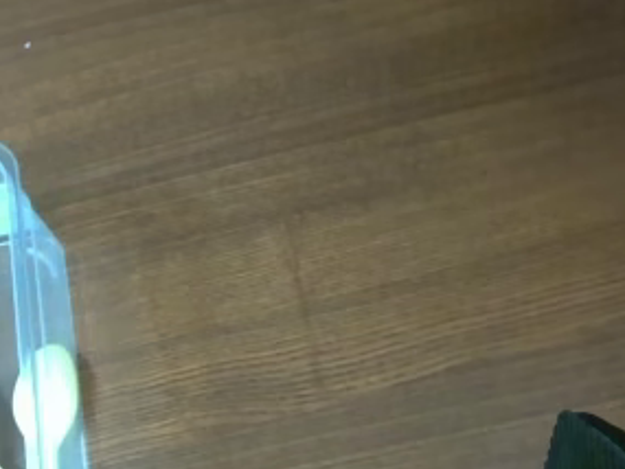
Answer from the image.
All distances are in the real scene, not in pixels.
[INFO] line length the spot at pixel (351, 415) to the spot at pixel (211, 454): 74 millimeters.
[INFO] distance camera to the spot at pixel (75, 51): 457 millimeters.
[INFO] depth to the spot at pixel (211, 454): 367 millimeters.
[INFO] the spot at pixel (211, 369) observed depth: 382 millimeters.
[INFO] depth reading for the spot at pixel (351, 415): 374 millimeters.
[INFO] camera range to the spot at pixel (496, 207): 414 millimeters.
